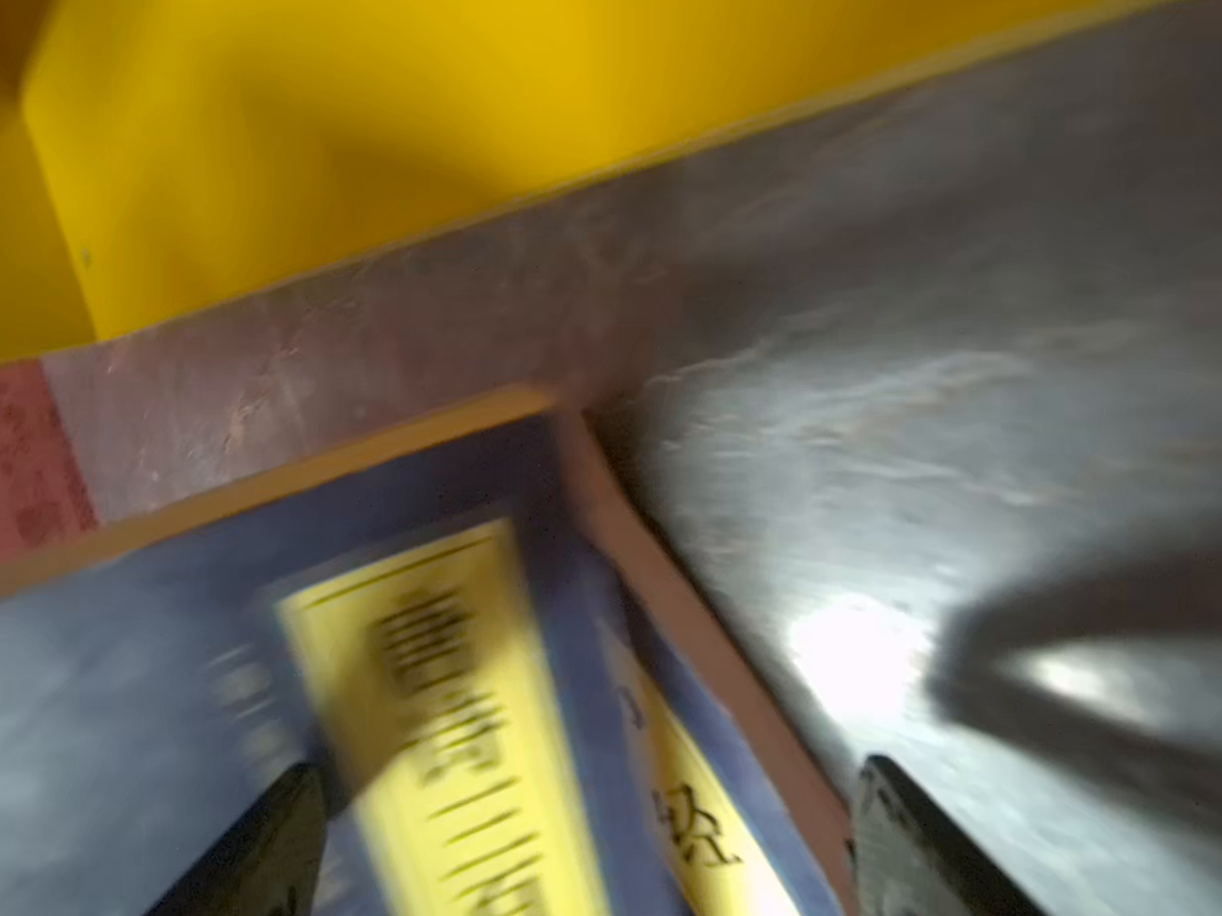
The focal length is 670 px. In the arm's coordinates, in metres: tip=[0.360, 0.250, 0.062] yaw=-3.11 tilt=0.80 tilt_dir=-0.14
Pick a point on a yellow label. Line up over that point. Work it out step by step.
Yellow label: at (419, 637)
Going straight down, the gripper lands at: (710, 685)
Error right in the image ~ -0.026 m
Error up in the image ~ 0.017 m
Image right, in the arm's axes = (cos(yaw), sin(yaw)) = (cos(-3.11), sin(-3.11)) = (-1.000, -0.032)
Image up, in the arm's axes = (-sin(yaw), cos(yaw)) = (0.032, -1.000)
Move = error right * image right + error up * image up = -0.026 * (-1.000, -0.032) + 0.017 * (0.032, -1.000) = (0.027, -0.016) m
Goal = tip + move = (0.360, 0.250) + (0.027, -0.016) = (0.387, 0.234) m
Length of the move = sqrt(0.027**2 + (-0.016)**2) = 0.031 m
Lined up before the move (within 0.02 m)? 0.031 >= 0.02, so no
